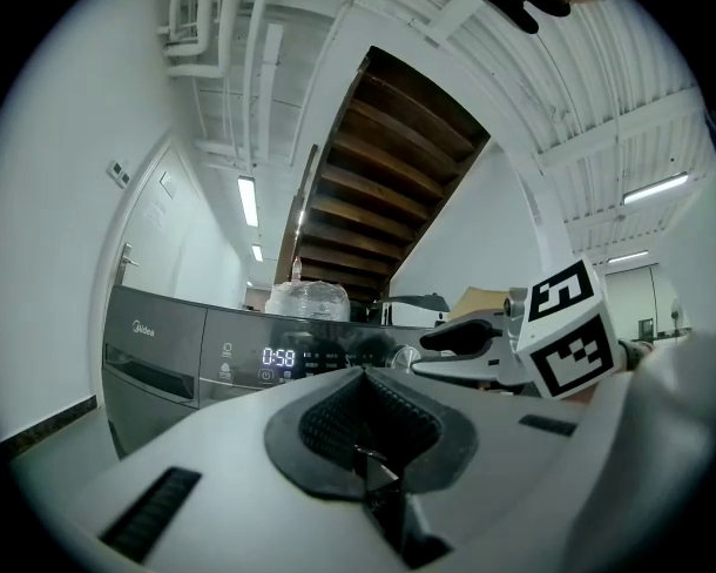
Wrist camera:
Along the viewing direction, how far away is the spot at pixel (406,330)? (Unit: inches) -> 11.1
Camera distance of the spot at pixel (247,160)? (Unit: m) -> 1.411
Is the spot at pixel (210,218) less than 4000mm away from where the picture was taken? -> Yep
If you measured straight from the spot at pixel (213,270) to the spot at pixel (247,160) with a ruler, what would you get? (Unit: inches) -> 74.8
